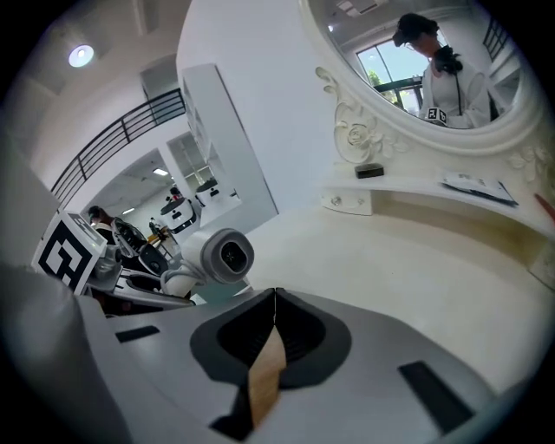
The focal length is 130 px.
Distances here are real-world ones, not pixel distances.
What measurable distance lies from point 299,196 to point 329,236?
0.48 m

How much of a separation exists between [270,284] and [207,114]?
3.531 feet

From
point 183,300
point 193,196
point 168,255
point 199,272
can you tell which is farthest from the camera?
point 168,255

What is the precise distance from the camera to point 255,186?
3.220ft

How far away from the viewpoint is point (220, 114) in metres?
0.71

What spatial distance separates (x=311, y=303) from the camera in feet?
0.26

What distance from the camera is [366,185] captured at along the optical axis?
0.24m

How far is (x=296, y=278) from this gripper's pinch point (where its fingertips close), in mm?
141

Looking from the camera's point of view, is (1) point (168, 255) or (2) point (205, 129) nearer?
(2) point (205, 129)

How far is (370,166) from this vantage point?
0.870 ft

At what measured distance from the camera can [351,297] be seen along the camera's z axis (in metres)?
0.16

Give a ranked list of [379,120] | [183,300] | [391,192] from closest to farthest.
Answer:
[183,300]
[379,120]
[391,192]

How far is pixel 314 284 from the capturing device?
0.21m

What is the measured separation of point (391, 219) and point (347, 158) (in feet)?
0.73

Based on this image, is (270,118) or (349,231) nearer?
(349,231)

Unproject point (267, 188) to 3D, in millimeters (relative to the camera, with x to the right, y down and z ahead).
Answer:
(-72, -292, 1031)

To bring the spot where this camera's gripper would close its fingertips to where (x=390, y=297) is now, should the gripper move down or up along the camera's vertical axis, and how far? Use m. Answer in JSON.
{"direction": "down", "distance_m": 0.047}

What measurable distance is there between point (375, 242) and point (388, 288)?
100mm

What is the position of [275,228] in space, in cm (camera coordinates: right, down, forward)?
(-0.4, 1.2, 42.0)

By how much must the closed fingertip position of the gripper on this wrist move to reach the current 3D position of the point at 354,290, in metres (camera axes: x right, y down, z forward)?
(0.124, 0.046, 0.061)

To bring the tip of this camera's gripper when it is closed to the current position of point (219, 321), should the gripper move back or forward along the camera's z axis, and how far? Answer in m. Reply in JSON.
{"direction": "back", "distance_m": 0.049}

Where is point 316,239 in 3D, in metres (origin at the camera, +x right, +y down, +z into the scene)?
(0.095, 0.035, 0.299)

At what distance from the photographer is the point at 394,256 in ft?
0.58

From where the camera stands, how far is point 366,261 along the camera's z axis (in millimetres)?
198

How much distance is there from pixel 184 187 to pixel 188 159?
118.7 cm

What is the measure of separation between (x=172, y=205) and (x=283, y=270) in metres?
2.36
